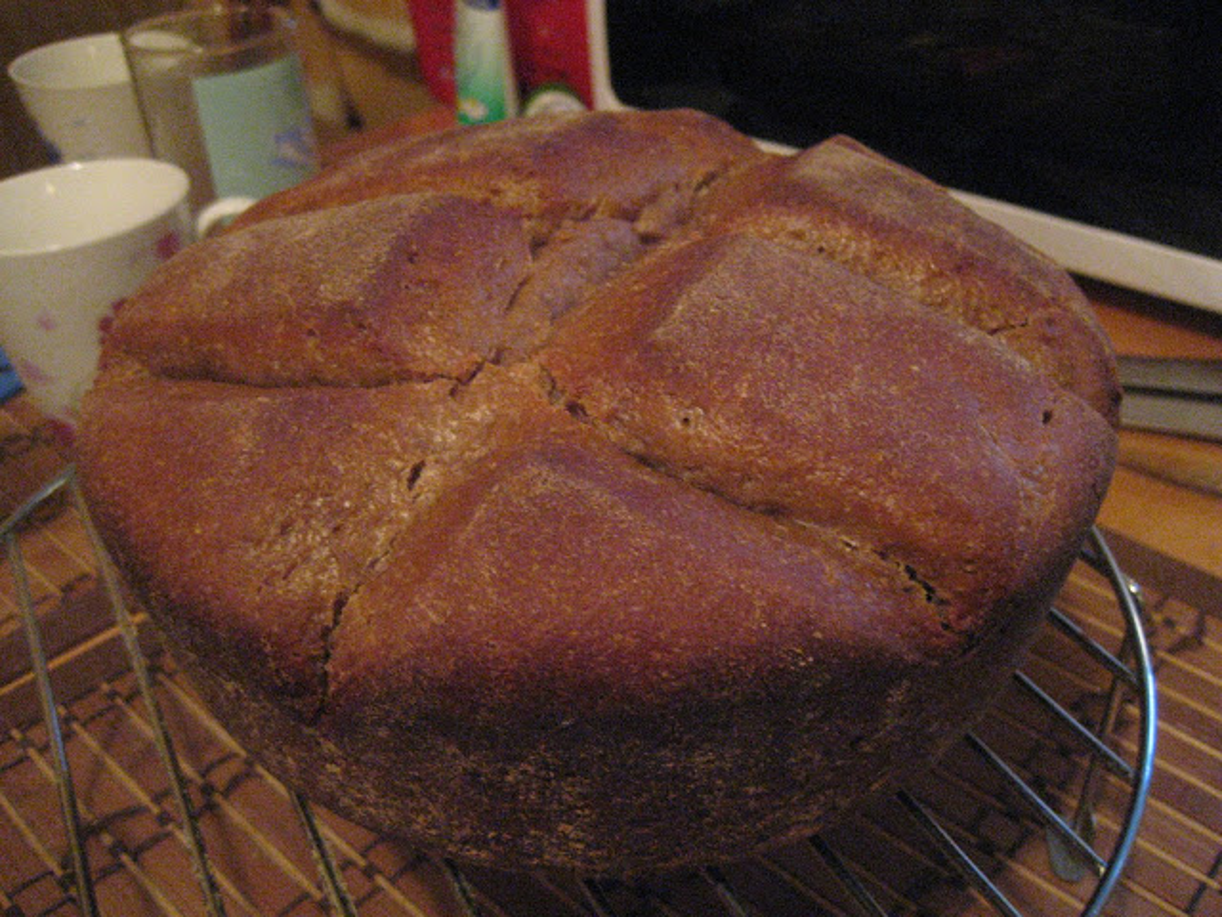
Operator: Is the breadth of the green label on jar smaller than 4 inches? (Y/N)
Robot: Y.
